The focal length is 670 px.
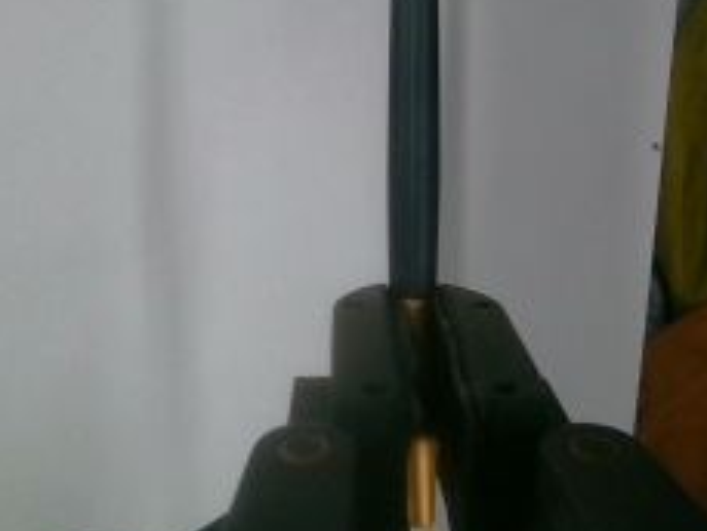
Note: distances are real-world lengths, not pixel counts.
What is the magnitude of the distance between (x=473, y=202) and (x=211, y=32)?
0.287ft

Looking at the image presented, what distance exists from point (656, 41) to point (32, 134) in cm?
18.0

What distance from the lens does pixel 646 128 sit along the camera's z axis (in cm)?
19.7

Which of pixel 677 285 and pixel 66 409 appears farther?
pixel 677 285

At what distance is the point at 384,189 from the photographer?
0.190 m

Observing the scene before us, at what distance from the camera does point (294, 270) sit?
0.187 meters

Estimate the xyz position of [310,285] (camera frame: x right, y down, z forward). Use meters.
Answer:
(-0.012, 0.006, 0.187)

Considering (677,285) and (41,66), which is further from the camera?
(677,285)

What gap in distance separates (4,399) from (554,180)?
16.5cm

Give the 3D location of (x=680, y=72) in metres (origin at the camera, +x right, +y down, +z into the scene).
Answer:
(0.133, -0.078, 0.276)

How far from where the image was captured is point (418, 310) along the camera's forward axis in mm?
104

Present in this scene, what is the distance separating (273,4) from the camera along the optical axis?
0.191 m

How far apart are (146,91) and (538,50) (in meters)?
0.112

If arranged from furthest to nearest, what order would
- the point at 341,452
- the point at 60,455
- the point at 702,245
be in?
the point at 702,245 > the point at 60,455 > the point at 341,452

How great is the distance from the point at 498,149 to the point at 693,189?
12.6 cm

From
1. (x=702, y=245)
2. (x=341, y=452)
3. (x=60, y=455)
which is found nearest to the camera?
(x=341, y=452)

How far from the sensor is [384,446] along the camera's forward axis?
73 millimetres

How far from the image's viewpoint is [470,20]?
19.5 cm

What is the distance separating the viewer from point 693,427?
0.273 m

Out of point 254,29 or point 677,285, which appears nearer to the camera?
point 254,29

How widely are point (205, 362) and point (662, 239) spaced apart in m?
0.193

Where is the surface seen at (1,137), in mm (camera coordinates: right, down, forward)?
(-96, -35, 182)

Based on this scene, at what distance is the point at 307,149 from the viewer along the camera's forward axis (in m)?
0.189
